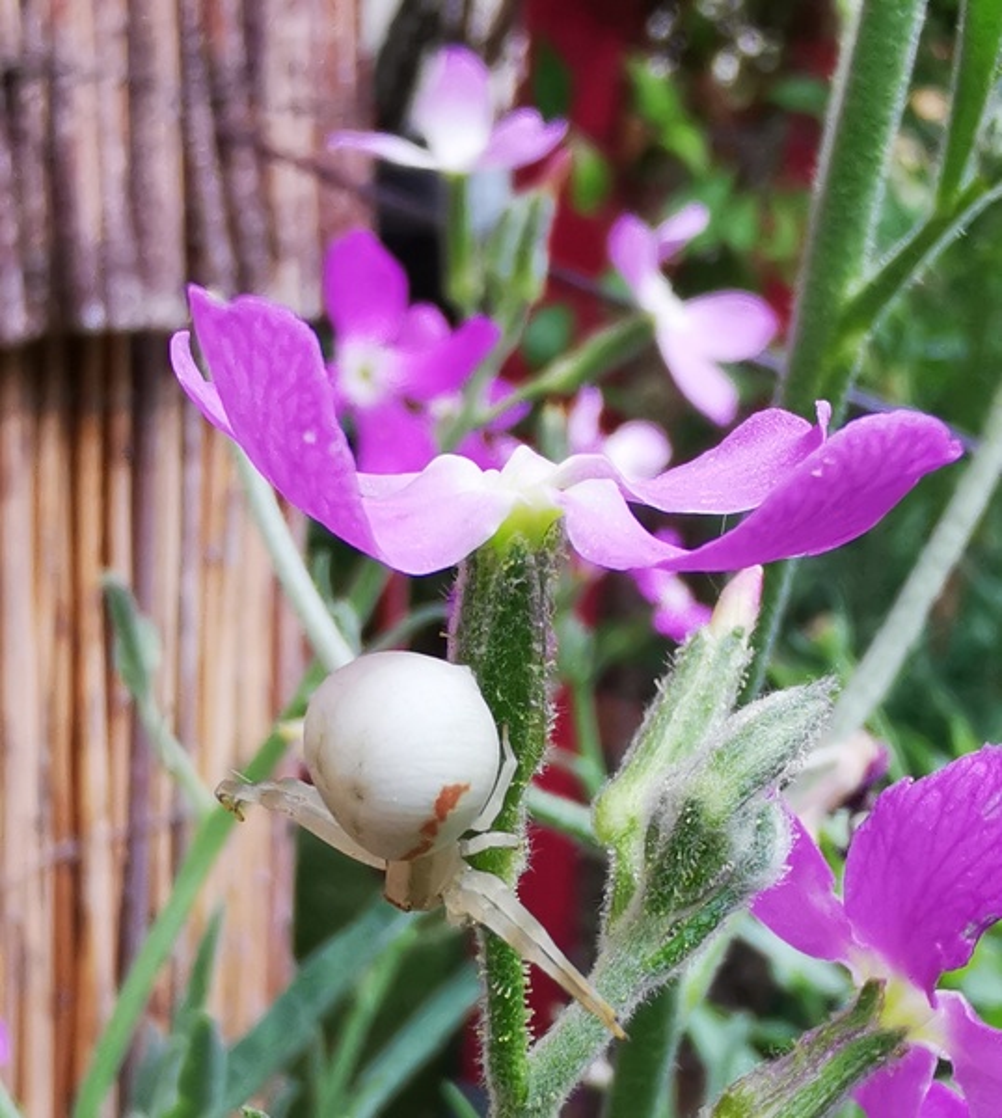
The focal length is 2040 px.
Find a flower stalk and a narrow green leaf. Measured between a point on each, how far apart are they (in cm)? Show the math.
Flower stalk: pixel (522, 716), depth: about 6.3 cm
Narrow green leaf: pixel (310, 1001), depth: about 10.1 cm
Offset across the image: about 2.0 cm
Depth offset = 10.1 - 6.3 = 3.8 cm
Distance = sqrt(offset across the image^2 + depth offset^2) = sqrt(2.0^2 + 3.8^2) = 4.3 cm
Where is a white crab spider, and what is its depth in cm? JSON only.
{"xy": [414, 794], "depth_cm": 5.4}
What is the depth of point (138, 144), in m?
0.13
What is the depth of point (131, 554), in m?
0.14
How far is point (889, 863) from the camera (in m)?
0.06
